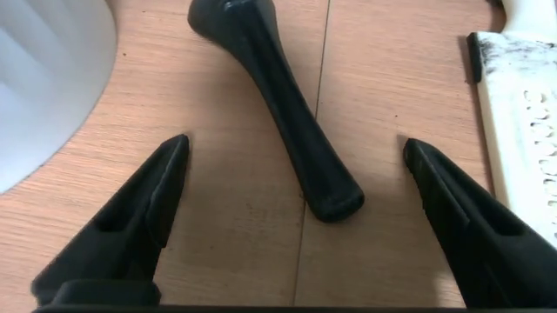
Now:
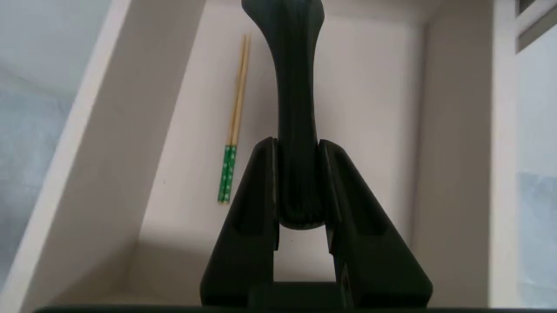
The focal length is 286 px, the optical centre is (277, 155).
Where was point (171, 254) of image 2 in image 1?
out of view
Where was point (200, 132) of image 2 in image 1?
out of view
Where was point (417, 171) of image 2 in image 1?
out of view
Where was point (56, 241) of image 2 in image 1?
out of view
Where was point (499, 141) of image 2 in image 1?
out of view
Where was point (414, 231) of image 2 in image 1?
out of view
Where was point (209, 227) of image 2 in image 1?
out of view
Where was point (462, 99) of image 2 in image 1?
out of view
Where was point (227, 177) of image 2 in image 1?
out of view
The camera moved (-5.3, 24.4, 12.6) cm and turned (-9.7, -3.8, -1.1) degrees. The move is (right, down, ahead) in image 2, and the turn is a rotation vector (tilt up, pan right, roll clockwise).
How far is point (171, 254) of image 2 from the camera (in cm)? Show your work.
Same point in image 1: out of view, so can't triangulate
Depth ≈ 34.5 cm
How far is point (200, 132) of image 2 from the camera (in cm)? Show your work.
Same point in image 1: out of view, so can't triangulate
Depth ≈ 38.1 cm
